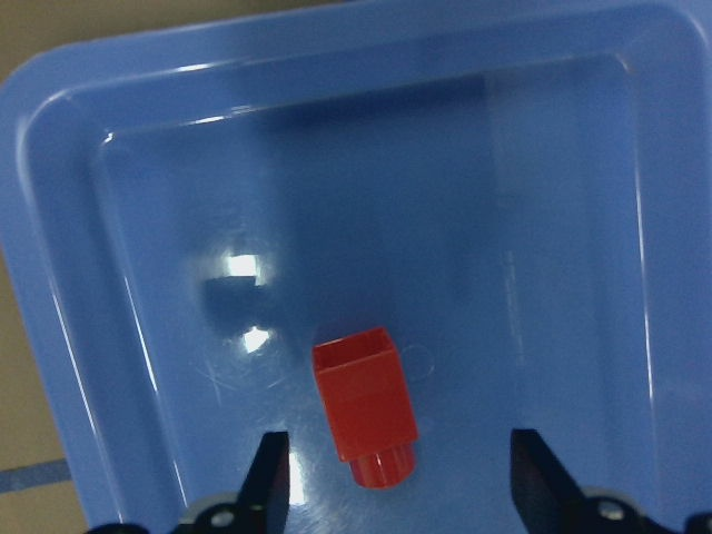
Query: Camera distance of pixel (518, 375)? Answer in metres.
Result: Looks like 0.234 m.
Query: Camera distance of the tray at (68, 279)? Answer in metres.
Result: Looks like 0.187 m.
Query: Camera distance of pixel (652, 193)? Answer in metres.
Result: Looks like 0.215 m.
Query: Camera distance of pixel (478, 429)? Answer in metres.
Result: Looks like 0.238 m.
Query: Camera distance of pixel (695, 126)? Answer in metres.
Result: Looks like 0.198 m.
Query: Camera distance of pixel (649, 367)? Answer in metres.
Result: Looks like 0.229 m.
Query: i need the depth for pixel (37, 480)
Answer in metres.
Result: I'd say 0.223 m.
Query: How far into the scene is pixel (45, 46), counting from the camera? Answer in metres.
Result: Its depth is about 0.195 m.
